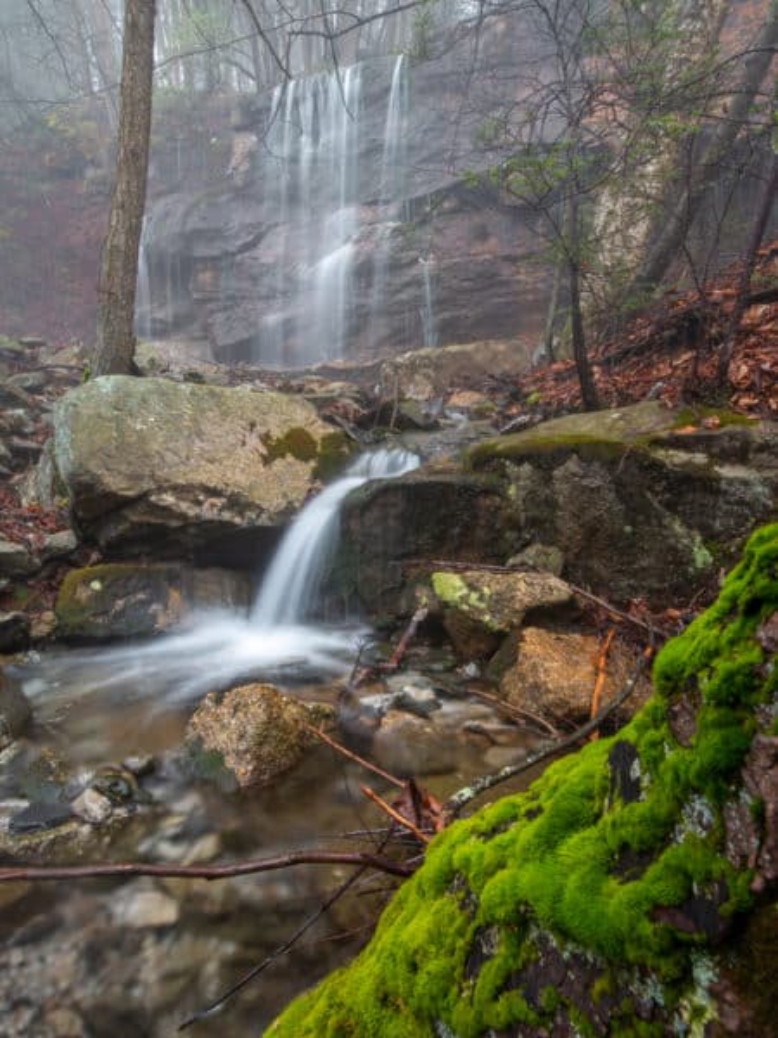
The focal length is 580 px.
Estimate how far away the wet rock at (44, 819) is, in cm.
291.6
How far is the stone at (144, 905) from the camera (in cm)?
239.3
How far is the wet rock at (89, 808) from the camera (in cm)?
295.7
